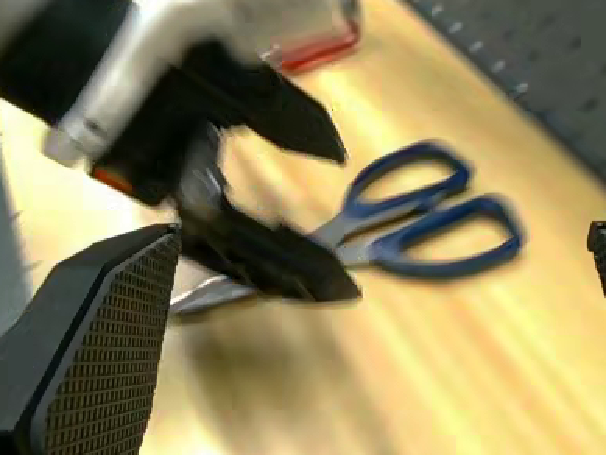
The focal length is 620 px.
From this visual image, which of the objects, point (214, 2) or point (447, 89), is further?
point (447, 89)

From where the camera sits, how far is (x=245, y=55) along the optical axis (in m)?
0.170

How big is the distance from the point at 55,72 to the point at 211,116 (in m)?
0.046

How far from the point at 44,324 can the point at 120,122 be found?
113 mm

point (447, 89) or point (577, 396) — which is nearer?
point (577, 396)

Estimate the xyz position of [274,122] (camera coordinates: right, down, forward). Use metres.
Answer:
(-0.009, -0.035, 0.201)

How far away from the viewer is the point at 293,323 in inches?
10.28

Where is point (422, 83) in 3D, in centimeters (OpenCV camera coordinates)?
(7.3, -8.8, 36.4)

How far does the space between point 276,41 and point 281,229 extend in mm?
67

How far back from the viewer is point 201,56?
6.65 inches

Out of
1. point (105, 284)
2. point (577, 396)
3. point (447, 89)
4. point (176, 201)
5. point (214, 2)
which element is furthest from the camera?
point (447, 89)

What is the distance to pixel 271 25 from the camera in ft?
0.525

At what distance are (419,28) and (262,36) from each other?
25.7cm

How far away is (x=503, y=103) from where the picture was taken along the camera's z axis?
34.8 centimetres

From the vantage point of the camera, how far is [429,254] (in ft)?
0.950

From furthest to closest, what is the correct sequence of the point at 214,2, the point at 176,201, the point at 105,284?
the point at 176,201, the point at 214,2, the point at 105,284

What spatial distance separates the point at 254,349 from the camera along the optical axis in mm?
252

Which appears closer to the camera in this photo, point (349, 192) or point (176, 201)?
point (176, 201)

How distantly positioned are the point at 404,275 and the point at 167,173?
12.9 centimetres

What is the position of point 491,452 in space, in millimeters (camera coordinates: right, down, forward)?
(71, 84, 231)

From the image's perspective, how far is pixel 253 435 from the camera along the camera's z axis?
23.1cm

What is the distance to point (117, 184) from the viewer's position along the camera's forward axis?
0.651 feet
